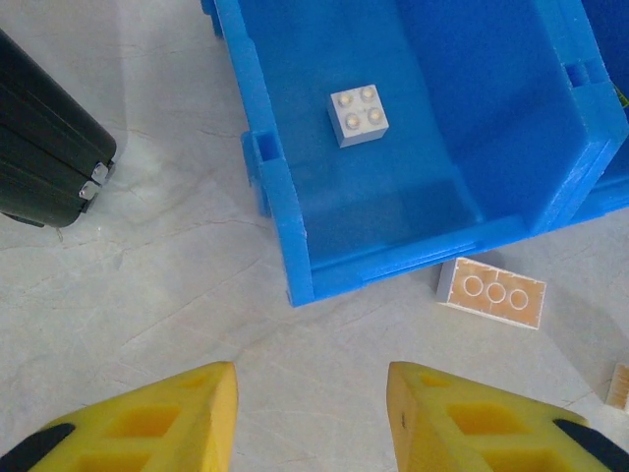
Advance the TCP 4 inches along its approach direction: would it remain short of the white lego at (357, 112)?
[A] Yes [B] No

A

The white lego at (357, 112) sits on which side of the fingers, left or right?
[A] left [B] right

B

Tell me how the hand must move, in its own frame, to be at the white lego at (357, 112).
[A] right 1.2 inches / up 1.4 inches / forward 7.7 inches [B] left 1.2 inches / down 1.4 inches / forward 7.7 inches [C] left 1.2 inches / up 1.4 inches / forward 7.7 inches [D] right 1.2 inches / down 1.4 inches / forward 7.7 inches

A

